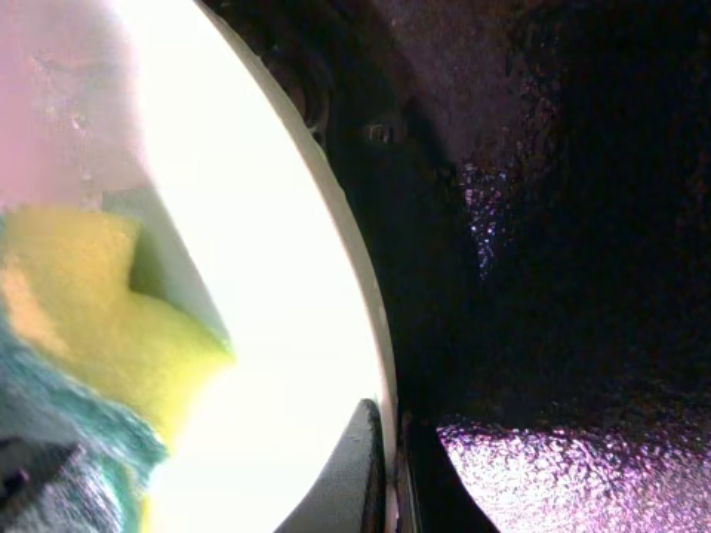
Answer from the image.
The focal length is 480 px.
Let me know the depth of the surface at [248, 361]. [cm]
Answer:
About 11.7 cm.
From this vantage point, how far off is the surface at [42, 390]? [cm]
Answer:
About 10.4 cm.
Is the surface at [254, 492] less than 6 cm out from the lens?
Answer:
No.
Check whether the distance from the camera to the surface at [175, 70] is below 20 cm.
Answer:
Yes.
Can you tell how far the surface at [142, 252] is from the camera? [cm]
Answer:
About 11.7 cm.
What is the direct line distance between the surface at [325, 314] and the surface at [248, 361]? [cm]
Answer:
About 2.7 cm.
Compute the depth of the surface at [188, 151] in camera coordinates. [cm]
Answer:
About 10.2 cm.
